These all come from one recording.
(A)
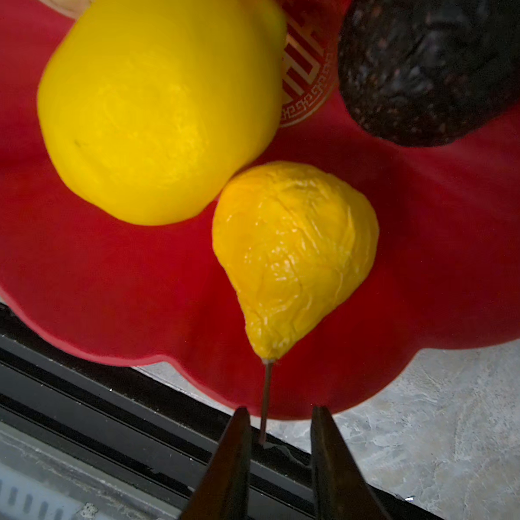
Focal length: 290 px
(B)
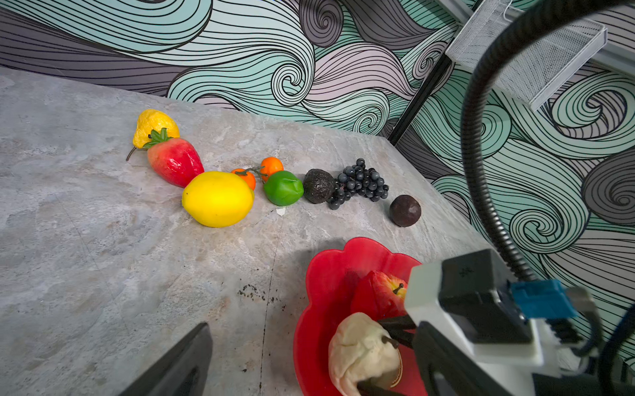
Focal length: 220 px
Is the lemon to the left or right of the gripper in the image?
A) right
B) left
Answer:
B)
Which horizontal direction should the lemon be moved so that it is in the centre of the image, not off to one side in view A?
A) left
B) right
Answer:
B)
